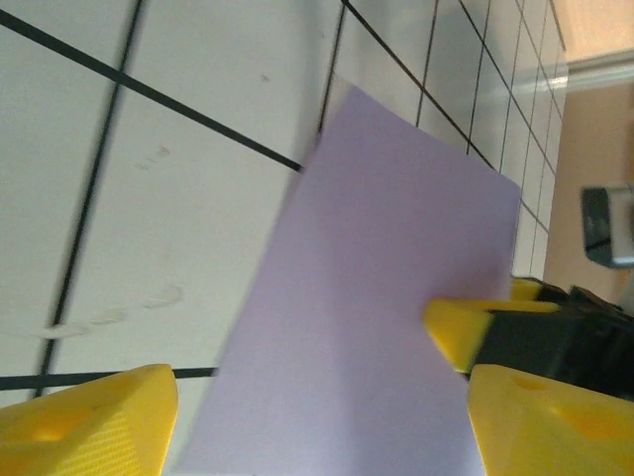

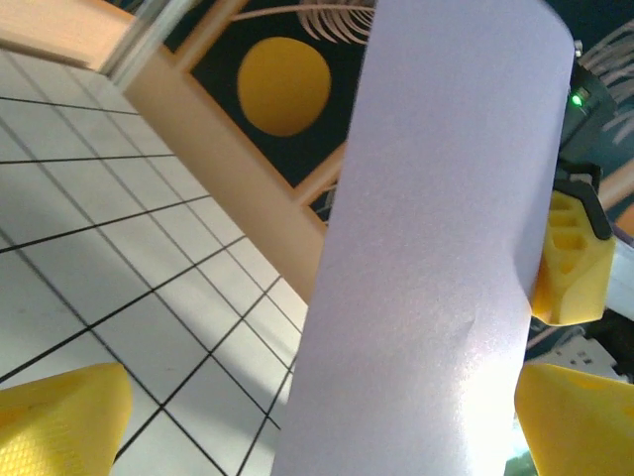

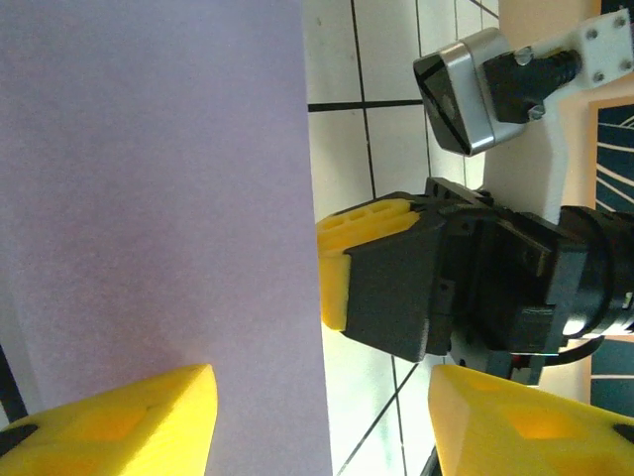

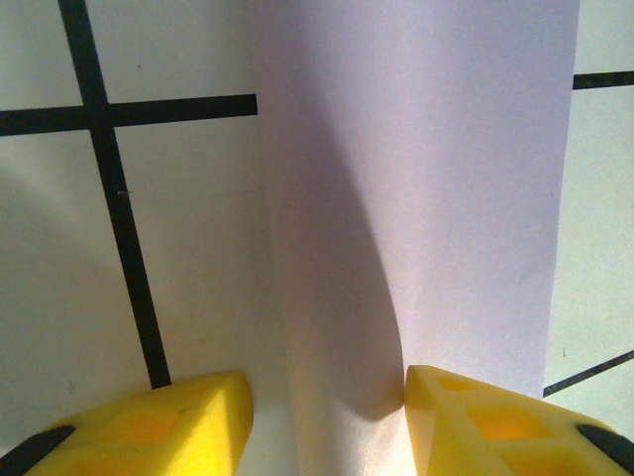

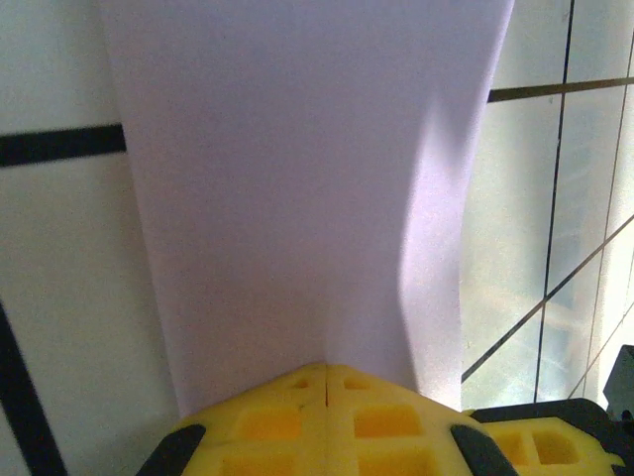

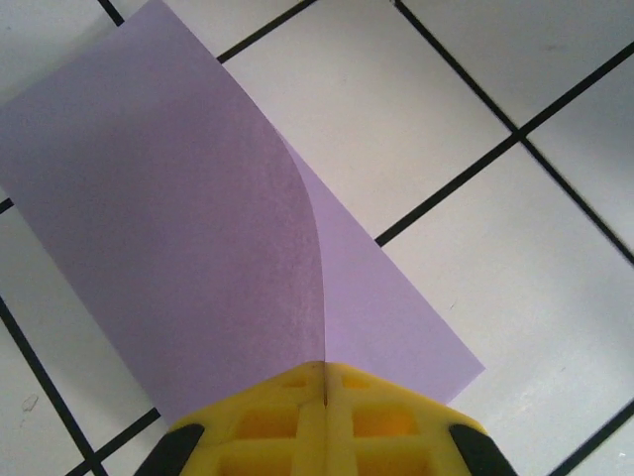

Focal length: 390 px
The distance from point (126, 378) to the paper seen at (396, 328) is 0.100 meters.
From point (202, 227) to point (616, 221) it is 0.159 meters.
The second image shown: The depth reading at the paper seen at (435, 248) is 0.105 meters.
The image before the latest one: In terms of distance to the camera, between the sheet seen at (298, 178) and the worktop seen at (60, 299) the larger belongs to the sheet.
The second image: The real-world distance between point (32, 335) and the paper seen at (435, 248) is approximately 0.348 meters.
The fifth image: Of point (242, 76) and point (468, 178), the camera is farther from point (468, 178).
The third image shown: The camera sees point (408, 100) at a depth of 0.286 meters.
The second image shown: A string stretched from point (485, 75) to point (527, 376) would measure 0.081 meters.
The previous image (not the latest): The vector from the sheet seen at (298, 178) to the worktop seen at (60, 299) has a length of 0.047 meters.
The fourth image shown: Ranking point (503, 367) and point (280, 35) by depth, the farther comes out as point (503, 367).
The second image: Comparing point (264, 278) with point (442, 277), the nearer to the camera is point (442, 277).
